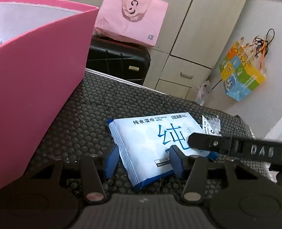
1. What's the front-to-back distance from the pink box at 18,97 to the colourful bag at 240,77, relative to the camera?
Approx. 563 mm.
2. Can you measure pixel 65,132 to the pink box at 18,97?
Approx. 88 mm.
3. how far is pixel 112,134 from the colourful bag at 240,77 in real life
Approx. 696 mm.
4. What distance separates pixel 112,134 from the camera?
Approx. 180 mm.
5. Pixel 81,57 is how far from the camera?
Approx. 193 mm.
6. How far would I have to move to get from pixel 193,63 to pixel 81,57 in a straight line?
Approx. 974 mm.
